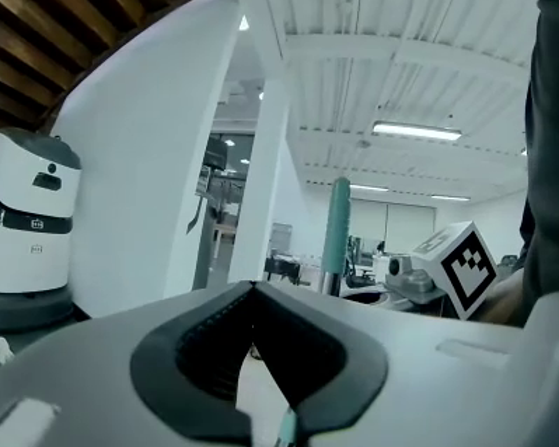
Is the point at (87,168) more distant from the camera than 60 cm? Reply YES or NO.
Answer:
YES
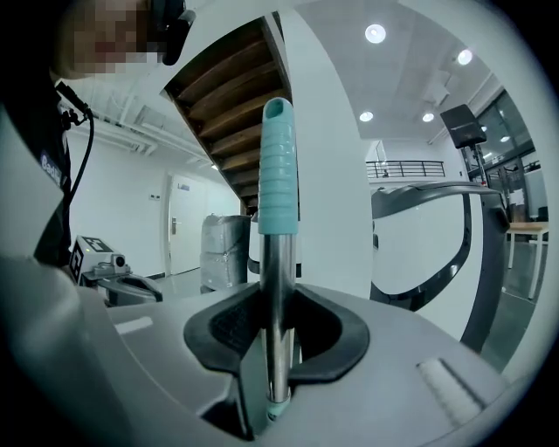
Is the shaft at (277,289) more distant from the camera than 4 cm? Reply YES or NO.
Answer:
YES
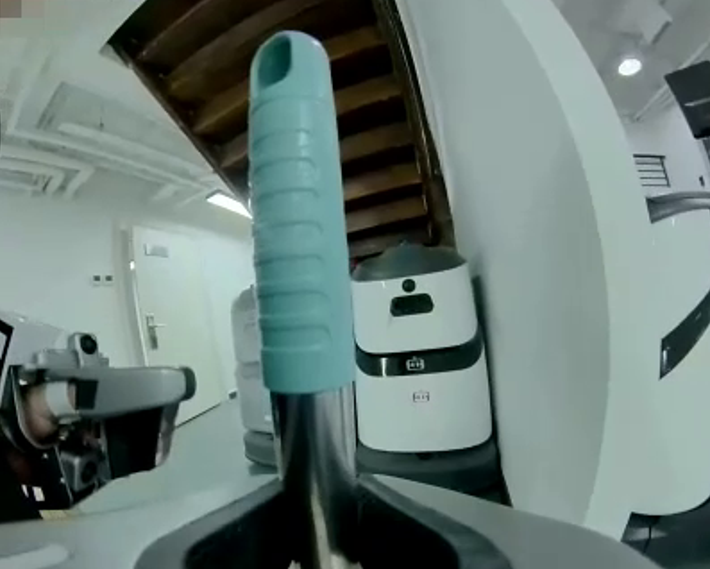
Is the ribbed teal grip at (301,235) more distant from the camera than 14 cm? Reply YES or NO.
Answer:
NO
